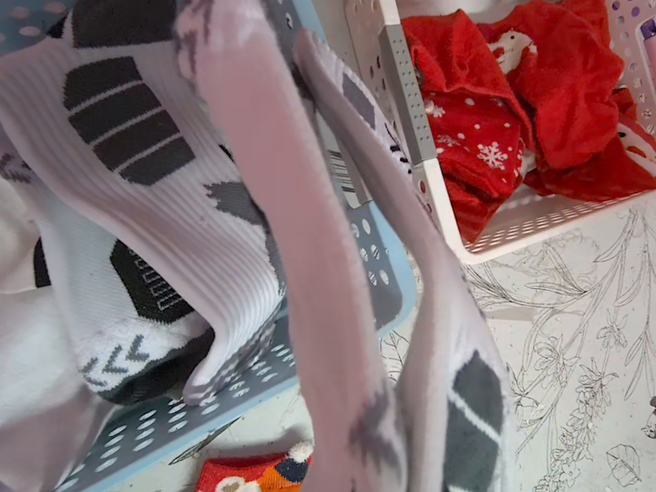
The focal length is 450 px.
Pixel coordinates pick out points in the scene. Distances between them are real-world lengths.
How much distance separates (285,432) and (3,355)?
6.22 inches

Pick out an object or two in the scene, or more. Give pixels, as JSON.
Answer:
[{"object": "white sock", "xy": [331, 275]}]

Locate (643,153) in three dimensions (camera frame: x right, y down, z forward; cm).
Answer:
(27.2, -7.5, 34.6)

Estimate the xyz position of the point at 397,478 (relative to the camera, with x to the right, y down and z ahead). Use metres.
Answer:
(0.012, 0.037, 0.077)

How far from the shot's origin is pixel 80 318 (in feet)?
0.708

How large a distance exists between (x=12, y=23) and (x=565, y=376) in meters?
0.436

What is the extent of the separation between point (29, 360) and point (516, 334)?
0.320 m

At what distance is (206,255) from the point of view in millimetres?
241

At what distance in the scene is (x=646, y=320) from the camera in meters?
0.408

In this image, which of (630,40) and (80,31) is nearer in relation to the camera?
(80,31)

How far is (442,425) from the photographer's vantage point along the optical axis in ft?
0.277

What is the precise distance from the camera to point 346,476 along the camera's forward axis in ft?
0.258

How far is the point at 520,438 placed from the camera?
35.5 cm

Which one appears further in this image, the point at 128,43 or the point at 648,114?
the point at 648,114

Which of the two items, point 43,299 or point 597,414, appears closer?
point 43,299

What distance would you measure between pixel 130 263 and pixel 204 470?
12.8 centimetres

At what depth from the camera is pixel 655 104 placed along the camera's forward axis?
1.224 ft

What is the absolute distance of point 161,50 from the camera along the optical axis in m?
0.234
